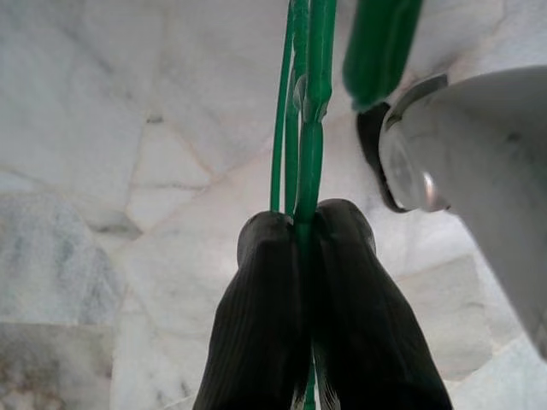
So how far away from us is the spot at pixel column 502, row 56 in this picture?
=> About 541 mm
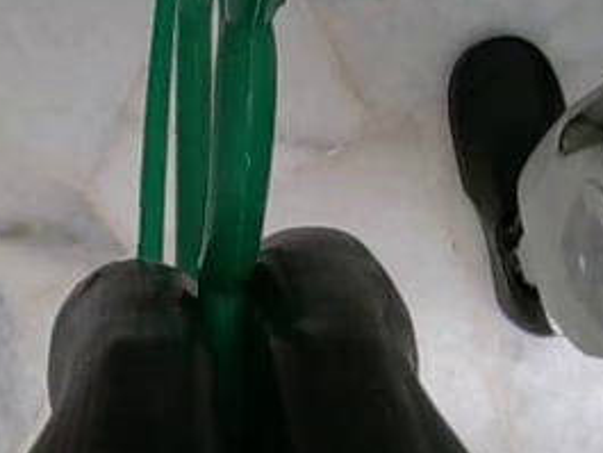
So how far away from us is the spot at pixel column 376, row 171 in this picture?
=> About 643 mm
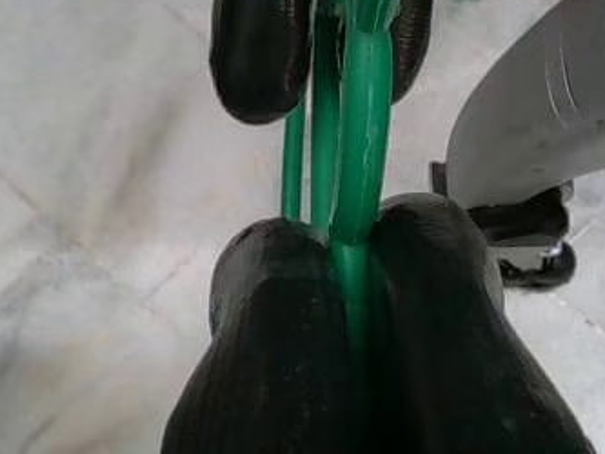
So how far away from us is the spot at pixel column 135, row 169 in this picture?
=> About 942 mm
